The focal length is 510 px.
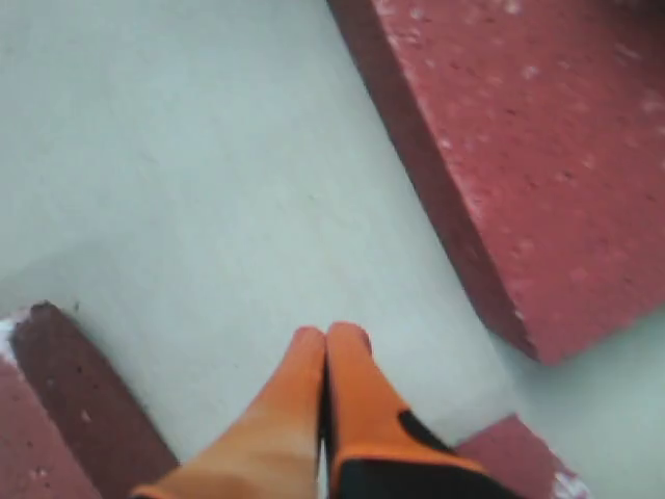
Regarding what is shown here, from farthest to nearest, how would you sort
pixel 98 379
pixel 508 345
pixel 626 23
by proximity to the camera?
pixel 508 345, pixel 98 379, pixel 626 23

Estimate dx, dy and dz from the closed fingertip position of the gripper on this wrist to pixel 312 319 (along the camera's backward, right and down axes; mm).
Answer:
(-66, -7, 2)

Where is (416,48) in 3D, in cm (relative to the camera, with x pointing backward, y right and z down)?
(-13.6, 2.2, -4.7)

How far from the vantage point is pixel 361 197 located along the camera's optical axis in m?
0.183

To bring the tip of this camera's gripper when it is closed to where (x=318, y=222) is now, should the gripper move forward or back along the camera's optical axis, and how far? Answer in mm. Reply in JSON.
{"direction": "forward", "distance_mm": 63}

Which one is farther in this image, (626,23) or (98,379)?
(98,379)

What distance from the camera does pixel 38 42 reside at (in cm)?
17.1

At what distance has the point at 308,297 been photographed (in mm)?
185

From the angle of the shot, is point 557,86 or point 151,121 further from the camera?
point 151,121

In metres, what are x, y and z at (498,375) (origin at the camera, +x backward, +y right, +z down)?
(-0.192, 0.062, 0.055)

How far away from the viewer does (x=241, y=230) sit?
18.1 cm

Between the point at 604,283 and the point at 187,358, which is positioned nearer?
the point at 604,283

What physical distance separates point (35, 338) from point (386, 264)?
0.367ft

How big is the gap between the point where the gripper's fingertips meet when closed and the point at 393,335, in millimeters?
72

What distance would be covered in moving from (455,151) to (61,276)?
138 millimetres

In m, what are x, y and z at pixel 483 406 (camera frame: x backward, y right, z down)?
(-0.193, 0.057, 0.067)

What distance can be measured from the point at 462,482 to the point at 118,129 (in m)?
0.157

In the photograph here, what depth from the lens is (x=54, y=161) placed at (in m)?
0.175

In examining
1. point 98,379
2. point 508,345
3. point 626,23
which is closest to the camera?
point 626,23

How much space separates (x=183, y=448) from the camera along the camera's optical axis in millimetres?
187

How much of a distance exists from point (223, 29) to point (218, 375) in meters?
0.121

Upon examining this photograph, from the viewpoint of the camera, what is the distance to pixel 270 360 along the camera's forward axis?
0.186m

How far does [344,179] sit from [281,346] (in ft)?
0.212

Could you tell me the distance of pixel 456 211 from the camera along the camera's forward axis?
0.494ft

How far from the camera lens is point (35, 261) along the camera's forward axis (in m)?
0.178

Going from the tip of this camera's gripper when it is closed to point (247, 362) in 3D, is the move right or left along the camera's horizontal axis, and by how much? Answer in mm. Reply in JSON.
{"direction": "left", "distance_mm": 30}

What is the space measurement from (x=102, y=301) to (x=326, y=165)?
9.2cm
